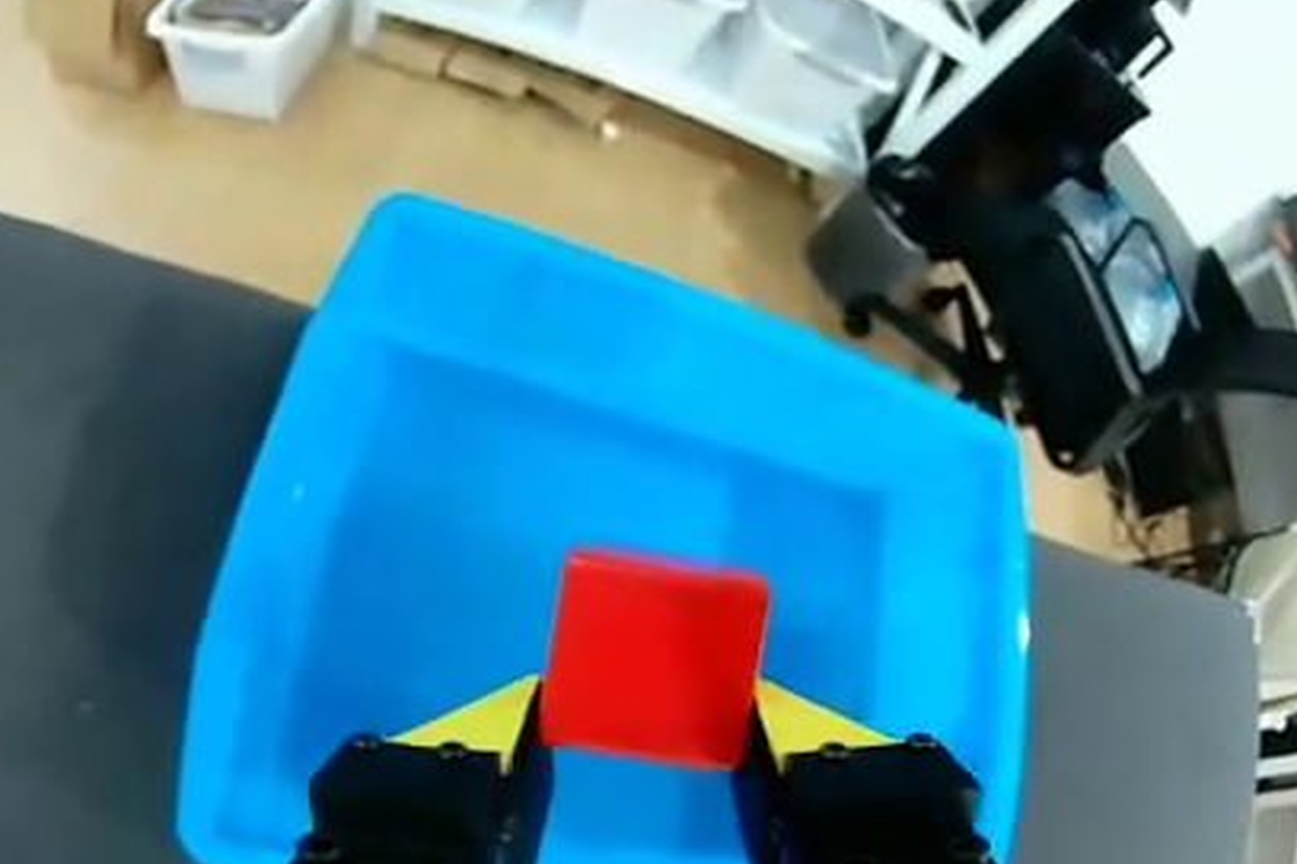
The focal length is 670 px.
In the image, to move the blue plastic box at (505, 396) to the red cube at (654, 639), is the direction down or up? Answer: down
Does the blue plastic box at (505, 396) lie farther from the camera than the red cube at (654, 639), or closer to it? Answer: farther
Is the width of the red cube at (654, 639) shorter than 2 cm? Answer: No
